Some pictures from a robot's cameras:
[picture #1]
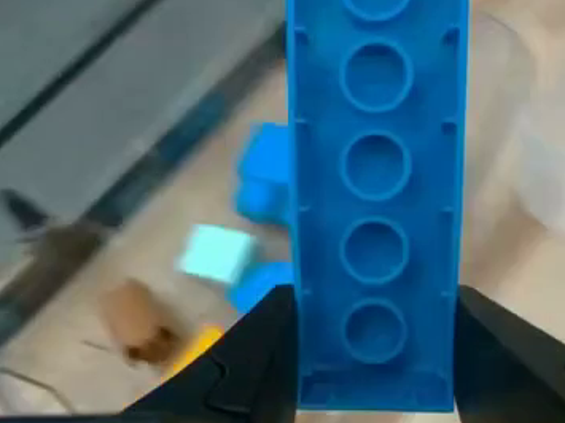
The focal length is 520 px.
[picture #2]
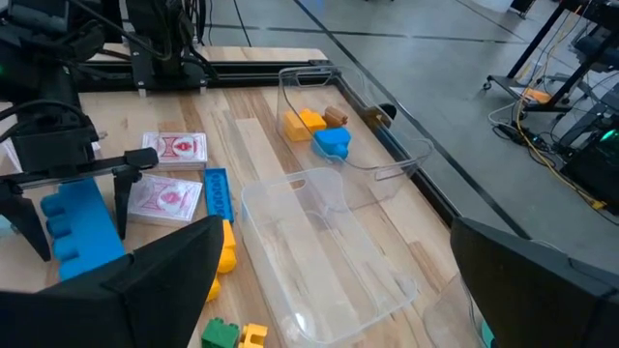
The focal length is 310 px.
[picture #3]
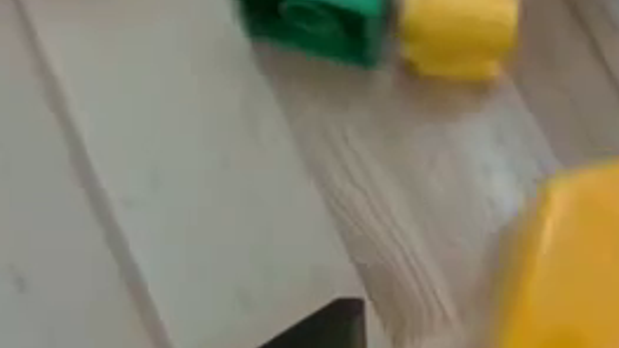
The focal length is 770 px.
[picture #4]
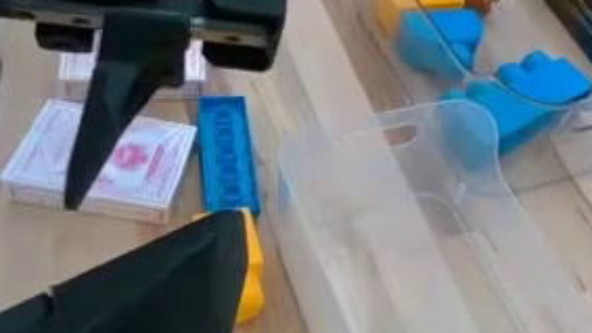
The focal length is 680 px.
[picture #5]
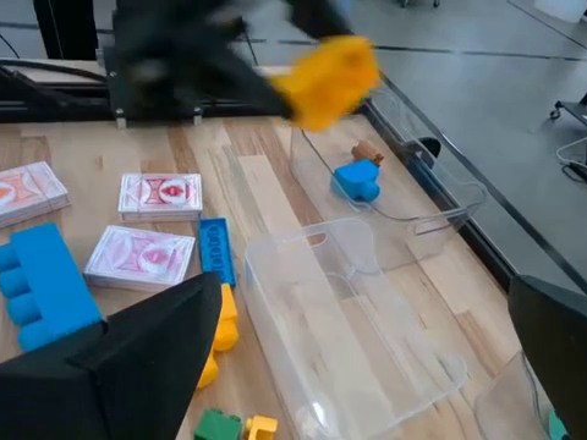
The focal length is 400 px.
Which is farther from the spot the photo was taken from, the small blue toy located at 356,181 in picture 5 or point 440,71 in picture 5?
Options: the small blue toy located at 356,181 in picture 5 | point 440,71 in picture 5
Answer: point 440,71 in picture 5
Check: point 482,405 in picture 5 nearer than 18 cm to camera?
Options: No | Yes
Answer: No
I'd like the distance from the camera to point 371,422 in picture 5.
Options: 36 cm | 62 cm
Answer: 36 cm
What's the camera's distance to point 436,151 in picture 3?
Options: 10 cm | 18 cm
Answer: 18 cm
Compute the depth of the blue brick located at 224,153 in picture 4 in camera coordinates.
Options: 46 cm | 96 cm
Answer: 46 cm
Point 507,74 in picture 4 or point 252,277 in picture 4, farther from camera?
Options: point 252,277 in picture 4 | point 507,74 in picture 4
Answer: point 507,74 in picture 4
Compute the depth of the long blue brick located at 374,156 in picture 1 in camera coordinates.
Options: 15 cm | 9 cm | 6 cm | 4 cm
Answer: 9 cm
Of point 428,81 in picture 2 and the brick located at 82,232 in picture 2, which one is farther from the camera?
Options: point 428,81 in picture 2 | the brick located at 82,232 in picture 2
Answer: point 428,81 in picture 2
